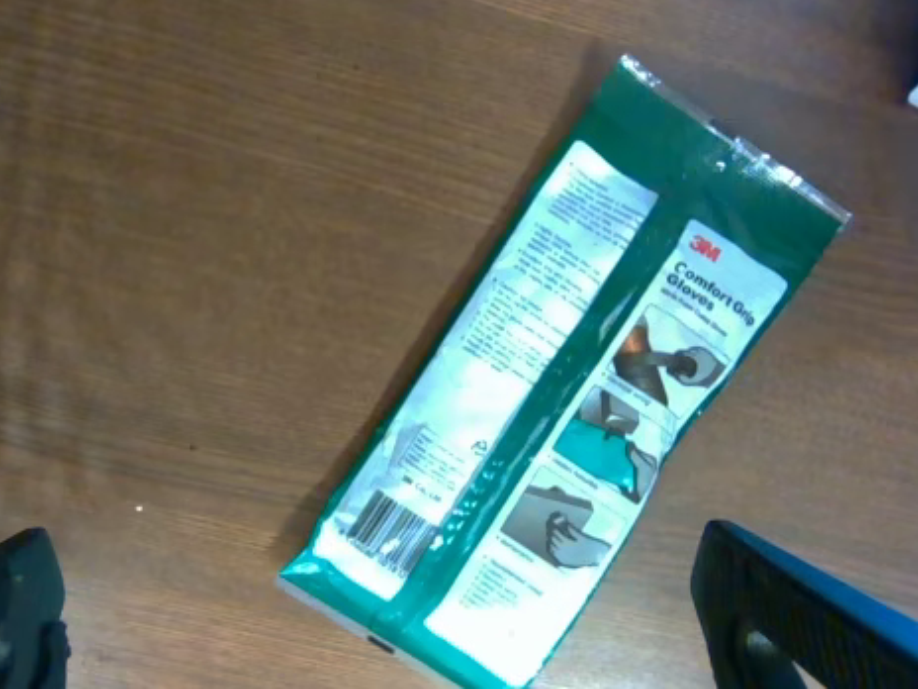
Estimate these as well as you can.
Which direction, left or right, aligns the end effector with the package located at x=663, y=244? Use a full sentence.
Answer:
Measured against the claw, the package lies right.
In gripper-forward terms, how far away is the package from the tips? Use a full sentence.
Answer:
The gripper's remaining advance to be level with the package is 0.237 metres.
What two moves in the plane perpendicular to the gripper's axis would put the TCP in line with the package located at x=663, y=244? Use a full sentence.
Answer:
Aligning the claw with the package located at x=663, y=244 in gripper coordinates takes 0.141 metres to the right and 0.029 metres down.
